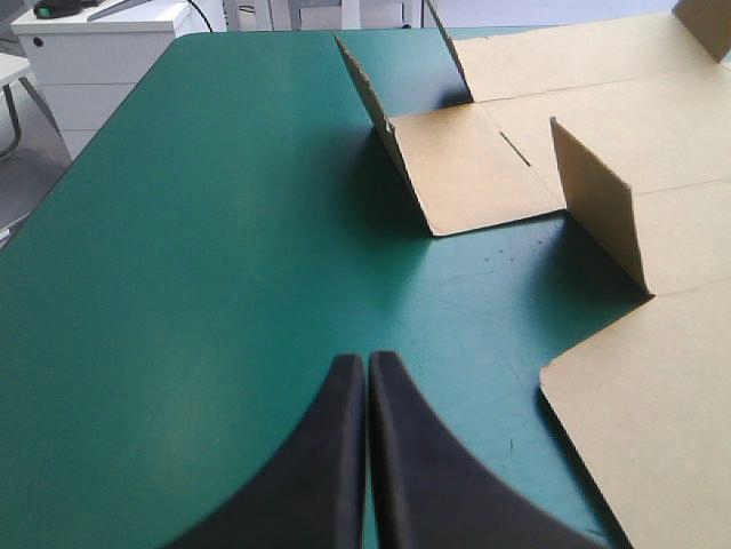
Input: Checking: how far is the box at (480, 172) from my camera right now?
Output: 47 cm
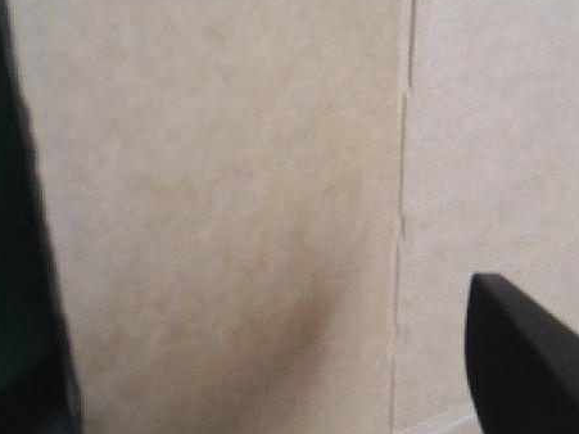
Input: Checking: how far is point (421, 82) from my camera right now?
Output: 16 cm
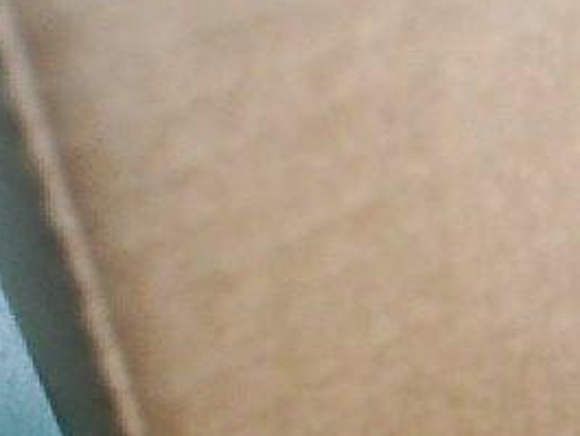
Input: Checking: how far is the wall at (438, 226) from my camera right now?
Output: 9 cm
